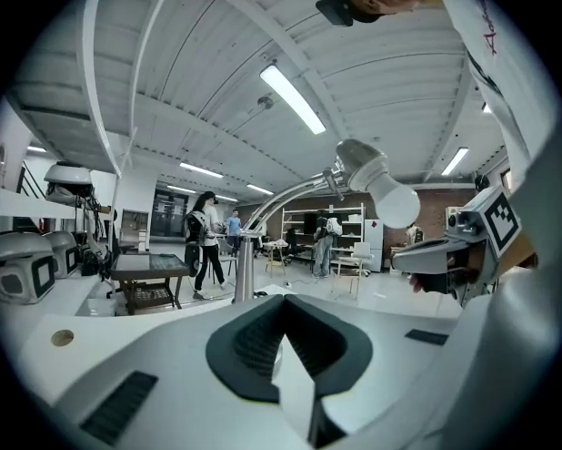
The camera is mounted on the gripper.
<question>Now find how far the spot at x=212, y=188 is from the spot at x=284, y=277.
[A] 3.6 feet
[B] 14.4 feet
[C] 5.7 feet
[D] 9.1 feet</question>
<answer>B</answer>
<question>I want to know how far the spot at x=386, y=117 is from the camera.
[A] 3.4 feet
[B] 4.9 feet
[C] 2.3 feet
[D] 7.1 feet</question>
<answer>B</answer>
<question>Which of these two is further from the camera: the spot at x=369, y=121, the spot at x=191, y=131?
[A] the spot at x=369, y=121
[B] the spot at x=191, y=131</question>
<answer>B</answer>
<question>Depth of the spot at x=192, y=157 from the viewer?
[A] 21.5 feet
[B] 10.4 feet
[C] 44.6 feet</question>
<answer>B</answer>
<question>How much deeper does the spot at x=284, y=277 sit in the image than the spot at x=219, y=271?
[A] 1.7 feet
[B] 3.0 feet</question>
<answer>B</answer>
